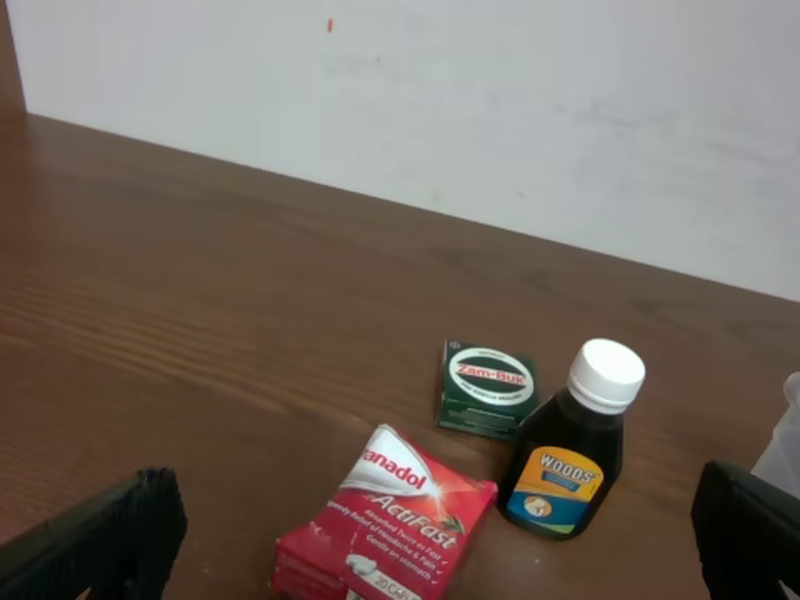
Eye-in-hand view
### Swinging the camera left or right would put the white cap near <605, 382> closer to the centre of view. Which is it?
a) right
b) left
a) right

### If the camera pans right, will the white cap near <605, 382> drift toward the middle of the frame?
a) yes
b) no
a) yes

